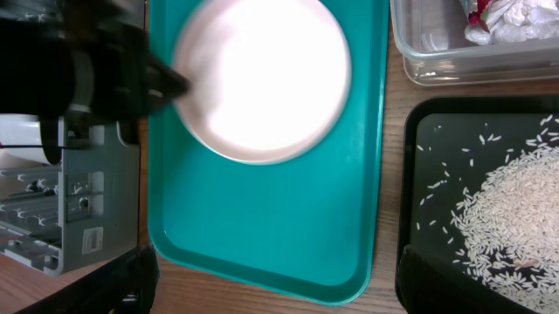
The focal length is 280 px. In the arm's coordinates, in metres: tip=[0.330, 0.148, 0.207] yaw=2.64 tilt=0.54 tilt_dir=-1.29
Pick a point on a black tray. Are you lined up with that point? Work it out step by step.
Black tray: pixel (513, 114)
Going straight down, the gripper lands at: (359, 179)
Gap right in the picture ≈ 0.124 m
Gap up in the picture ≈ 0.062 m
Picture right, in the arm's axes = (cos(yaw), sin(yaw)) = (cos(2.64), sin(2.64)) = (-0.877, 0.481)
Picture up, in the arm's axes = (-sin(yaw), cos(yaw)) = (-0.481, -0.877)
Move = gap right * picture right + gap up * picture up = 0.124 * (-0.877, 0.481) + 0.062 * (-0.481, -0.877) = (-0.139, 0.005) m
Target = tip + move = (0.330, 0.148) + (-0.139, 0.005) = (0.191, 0.153) m
Distance to move = sqrt((-0.139)^2 + 0.005^2) = 0.139 m
Lined up (within 0.02 m)? 0.139 >= 0.02, so no
